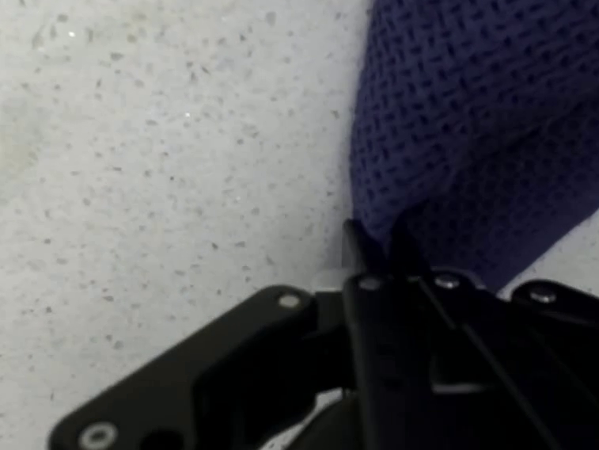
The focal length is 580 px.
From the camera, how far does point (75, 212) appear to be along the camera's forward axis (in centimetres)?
17.9

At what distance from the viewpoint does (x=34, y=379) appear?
20.8 centimetres

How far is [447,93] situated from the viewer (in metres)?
0.152

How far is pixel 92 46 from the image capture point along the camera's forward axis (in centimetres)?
15.6

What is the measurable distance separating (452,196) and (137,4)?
106 mm

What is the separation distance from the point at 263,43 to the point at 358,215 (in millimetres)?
56

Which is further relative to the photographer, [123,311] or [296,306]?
[123,311]

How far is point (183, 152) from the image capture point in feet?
0.563

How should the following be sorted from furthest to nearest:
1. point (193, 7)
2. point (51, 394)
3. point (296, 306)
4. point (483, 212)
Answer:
point (51, 394) > point (483, 212) > point (193, 7) > point (296, 306)

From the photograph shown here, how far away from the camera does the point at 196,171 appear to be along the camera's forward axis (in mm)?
175

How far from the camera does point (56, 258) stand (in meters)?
0.186

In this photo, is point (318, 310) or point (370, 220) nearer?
point (318, 310)

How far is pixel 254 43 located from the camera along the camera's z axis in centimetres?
15.9

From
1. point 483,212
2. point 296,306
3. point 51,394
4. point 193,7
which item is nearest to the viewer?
point 296,306

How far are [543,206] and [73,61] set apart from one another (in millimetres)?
145

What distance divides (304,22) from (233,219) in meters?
0.064

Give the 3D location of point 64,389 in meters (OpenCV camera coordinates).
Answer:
(-0.086, 0.060, 0.210)

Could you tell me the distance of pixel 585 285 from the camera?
0.658ft

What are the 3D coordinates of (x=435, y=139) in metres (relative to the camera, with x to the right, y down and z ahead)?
(0.036, -0.023, 0.157)

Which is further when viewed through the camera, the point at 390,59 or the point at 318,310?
the point at 390,59

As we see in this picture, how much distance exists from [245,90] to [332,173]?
0.121ft

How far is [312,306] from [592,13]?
0.101 metres

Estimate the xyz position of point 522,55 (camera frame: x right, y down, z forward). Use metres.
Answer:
(0.056, -0.043, 0.148)
